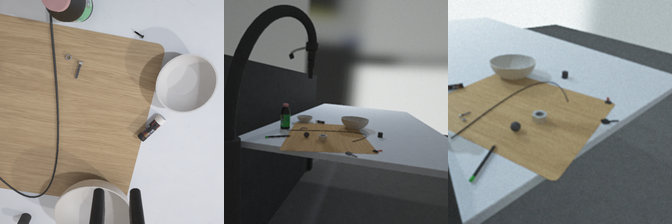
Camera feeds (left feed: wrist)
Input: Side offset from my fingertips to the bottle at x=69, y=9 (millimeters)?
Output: 57 millimeters left
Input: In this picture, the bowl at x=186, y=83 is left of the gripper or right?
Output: right
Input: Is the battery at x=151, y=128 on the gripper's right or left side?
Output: right
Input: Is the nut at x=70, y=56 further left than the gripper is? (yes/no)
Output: yes
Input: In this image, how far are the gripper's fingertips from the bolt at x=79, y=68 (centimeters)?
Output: 29.2 centimeters
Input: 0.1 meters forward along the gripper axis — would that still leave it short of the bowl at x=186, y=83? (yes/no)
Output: yes
